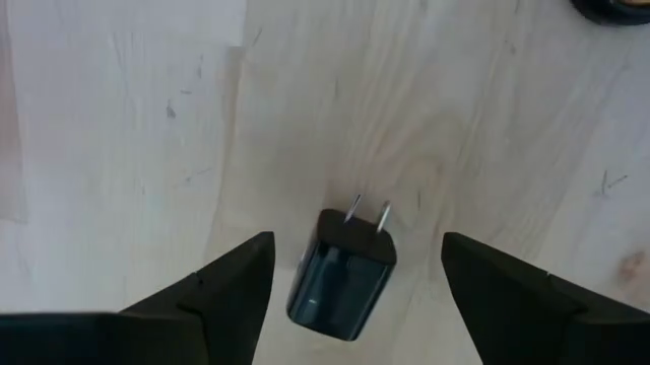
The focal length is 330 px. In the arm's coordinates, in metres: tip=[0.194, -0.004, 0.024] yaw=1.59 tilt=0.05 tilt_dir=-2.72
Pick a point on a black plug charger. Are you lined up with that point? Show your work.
Black plug charger: pixel (342, 276)
Going straight down, the gripper lands at: (355, 227)
Offset right in the image ≈ -0.004 m
Offset up in the image ≈ -0.014 m
Image right, in the arm's axes = (cos(yaw), sin(yaw)) = (cos(1.59), sin(1.59)) = (-0.019, 1.000)
Image up, in the arm's axes = (-sin(yaw), cos(yaw)) = (-1.000, -0.019)
Move = offset right × image right + offset up × image up = -0.004 × (-0.019, 1.000) + (-0.014) × (-1.000, -0.019) = (0.014, -0.004) m
Goal = tip + move = (0.194, -0.004) + (0.014, -0.004) = (0.208, -0.008) m
Distance to move = √(0.014² + (-0.004)²) = 0.015 m
Lined up (within 0.02 m)? 0.015 < 0.02, so yes
